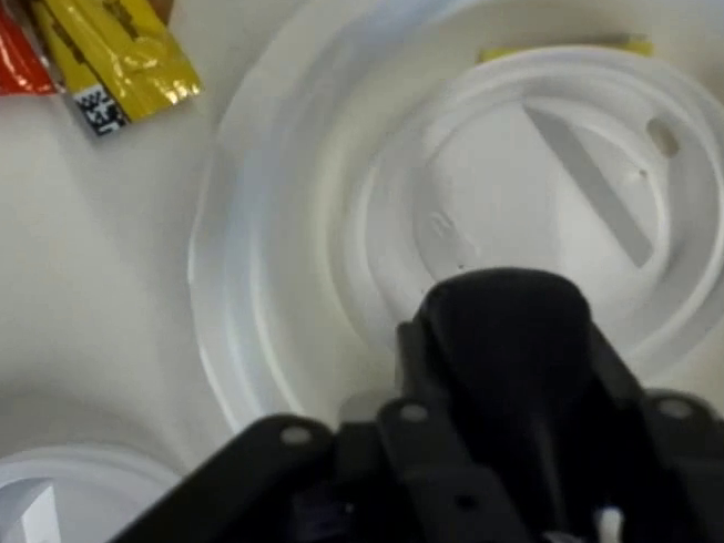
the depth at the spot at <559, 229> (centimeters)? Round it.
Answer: approx. 20 centimeters
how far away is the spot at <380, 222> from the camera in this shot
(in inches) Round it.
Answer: approx. 8 inches
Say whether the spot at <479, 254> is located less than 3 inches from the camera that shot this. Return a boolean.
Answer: false
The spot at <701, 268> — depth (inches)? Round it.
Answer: approx. 8 inches
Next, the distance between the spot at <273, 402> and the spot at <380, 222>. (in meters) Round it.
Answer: approx. 0.05 meters
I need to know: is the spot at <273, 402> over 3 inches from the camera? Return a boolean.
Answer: true
